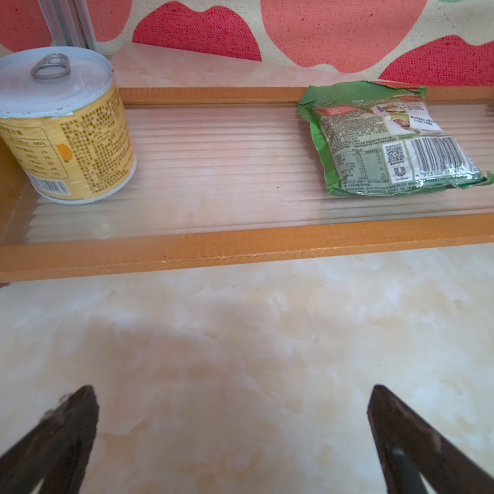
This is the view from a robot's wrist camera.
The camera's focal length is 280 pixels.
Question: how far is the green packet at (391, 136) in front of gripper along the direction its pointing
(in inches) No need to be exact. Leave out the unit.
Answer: 6

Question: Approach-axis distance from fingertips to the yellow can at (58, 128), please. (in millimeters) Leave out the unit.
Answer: 103

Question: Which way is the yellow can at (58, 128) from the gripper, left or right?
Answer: left

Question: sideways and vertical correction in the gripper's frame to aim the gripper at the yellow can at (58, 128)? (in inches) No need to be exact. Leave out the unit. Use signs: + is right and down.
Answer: -4, -3

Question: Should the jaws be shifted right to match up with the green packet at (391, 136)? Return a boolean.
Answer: True

